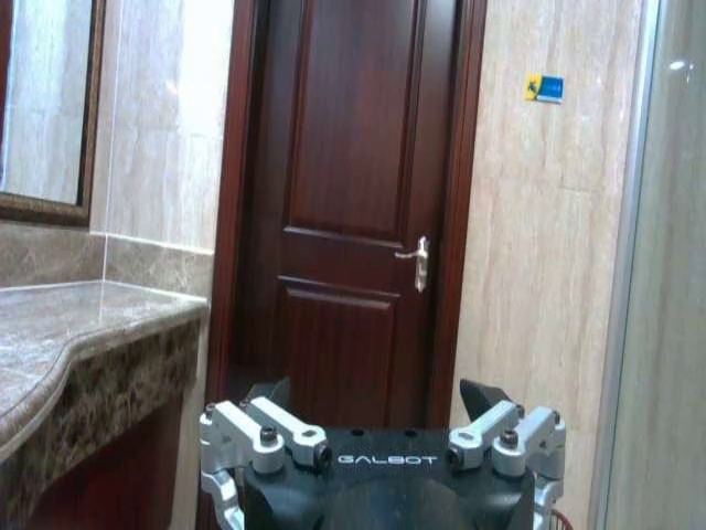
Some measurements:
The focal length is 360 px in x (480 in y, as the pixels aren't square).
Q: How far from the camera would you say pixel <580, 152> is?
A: Around 119.3cm.
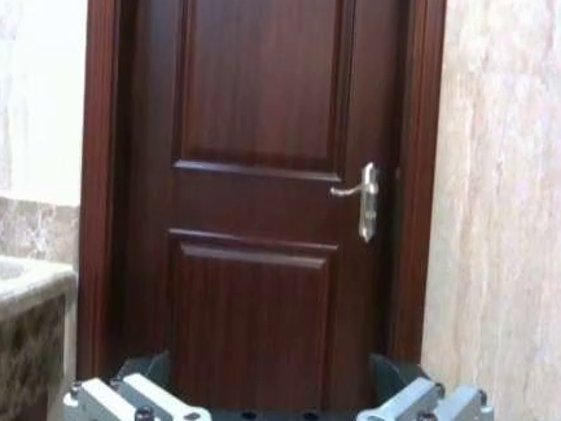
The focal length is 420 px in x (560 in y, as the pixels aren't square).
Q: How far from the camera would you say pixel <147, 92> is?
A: Around 108.1cm.
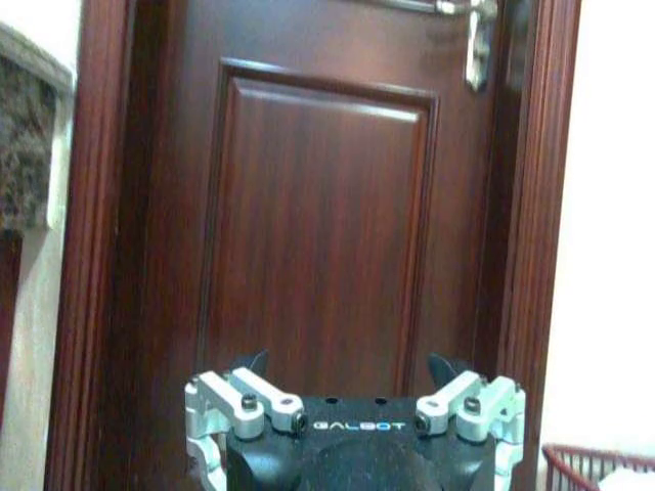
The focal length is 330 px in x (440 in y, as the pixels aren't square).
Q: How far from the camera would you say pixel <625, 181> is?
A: Around 58.3cm.
